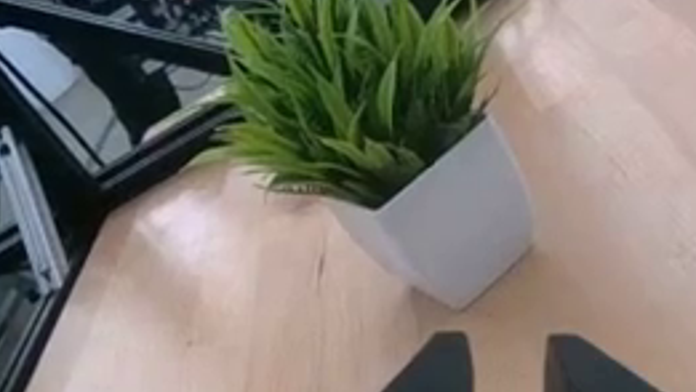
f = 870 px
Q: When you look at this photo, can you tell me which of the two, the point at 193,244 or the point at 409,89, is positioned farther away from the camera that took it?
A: The point at 193,244, by depth.
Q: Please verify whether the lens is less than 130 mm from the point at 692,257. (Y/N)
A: N
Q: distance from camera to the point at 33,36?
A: I'd say 852 mm.
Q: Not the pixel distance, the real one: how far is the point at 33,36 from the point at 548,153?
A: About 581 mm apart.
